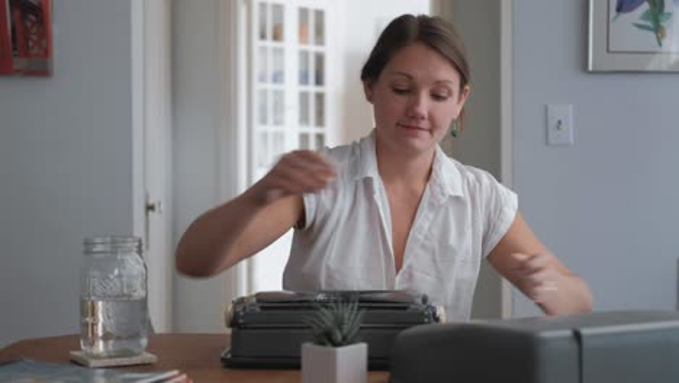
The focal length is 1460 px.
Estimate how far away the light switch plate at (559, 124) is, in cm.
356.4
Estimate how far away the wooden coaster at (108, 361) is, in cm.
221.5
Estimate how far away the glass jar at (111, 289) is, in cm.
225.6
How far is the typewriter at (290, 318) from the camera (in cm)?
217.6
